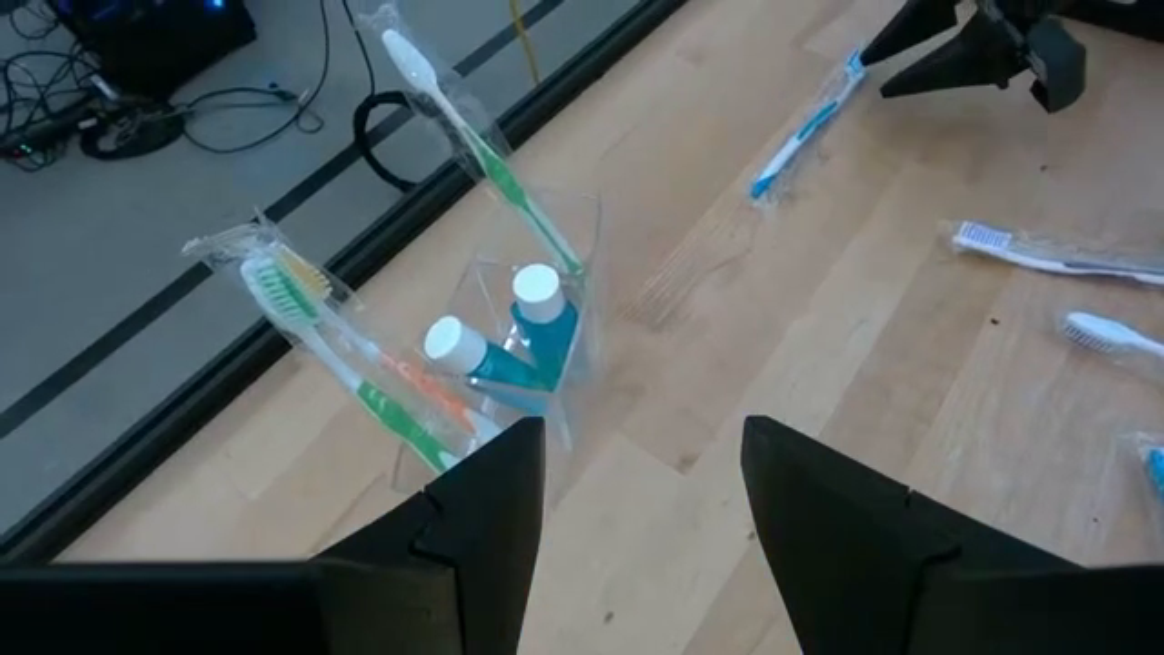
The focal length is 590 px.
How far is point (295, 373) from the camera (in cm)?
37.6
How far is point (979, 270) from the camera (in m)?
0.376
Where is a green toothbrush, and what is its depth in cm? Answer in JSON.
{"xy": [288, 308], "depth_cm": 19.3}
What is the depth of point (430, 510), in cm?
7.0
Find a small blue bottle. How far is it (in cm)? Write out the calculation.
Position in the image: (542, 312)
Opposite edges: (523, 268), (567, 359)
Span in the image = √((567 − 523)² + (359 − 268)²) = 101 px
Actual span ≈ 5.2 cm
Distance = focal length × actual span / span in the image = 590 × 5.2 / 101 = 30.4 cm
